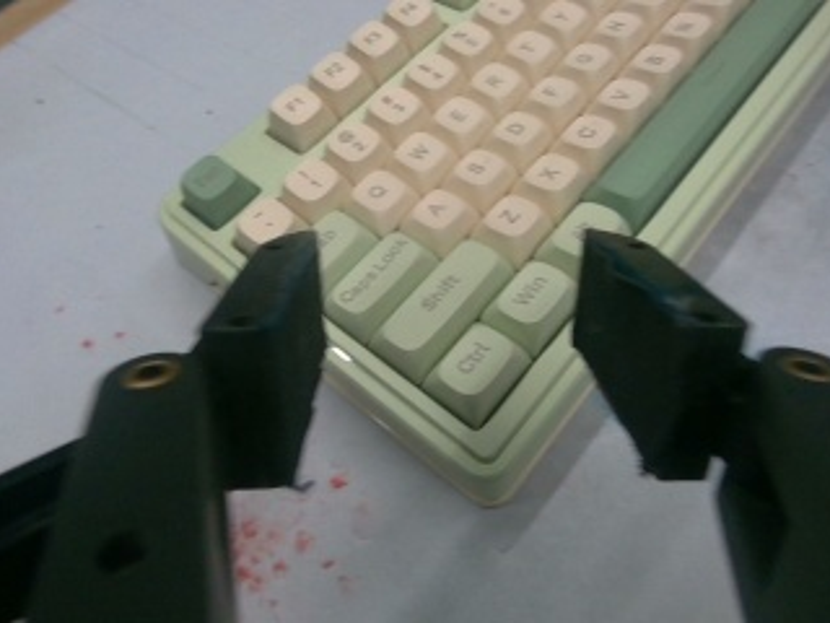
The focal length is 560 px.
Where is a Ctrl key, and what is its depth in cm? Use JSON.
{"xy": [478, 369], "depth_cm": 13.4}
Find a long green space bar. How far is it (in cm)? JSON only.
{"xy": [639, 177], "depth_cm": 15.5}
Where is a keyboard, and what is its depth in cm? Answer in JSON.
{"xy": [507, 123], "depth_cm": 17.3}
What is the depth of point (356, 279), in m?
0.153
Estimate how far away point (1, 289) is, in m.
0.219
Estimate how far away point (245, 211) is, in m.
0.176
